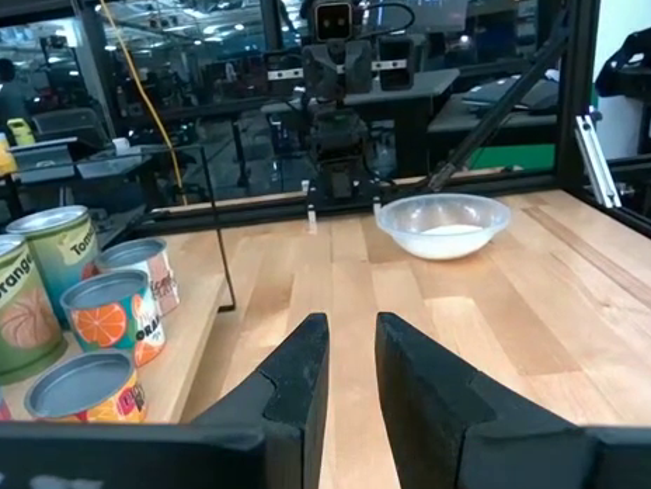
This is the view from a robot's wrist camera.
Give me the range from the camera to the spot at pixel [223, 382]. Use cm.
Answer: 37.8
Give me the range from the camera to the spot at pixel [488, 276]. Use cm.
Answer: 50.0
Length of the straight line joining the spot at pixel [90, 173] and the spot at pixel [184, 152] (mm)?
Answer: 1038
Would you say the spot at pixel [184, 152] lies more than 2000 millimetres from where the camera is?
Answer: Yep.
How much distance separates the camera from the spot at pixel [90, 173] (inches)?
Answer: 75.8
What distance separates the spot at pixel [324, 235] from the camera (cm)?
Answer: 67.6
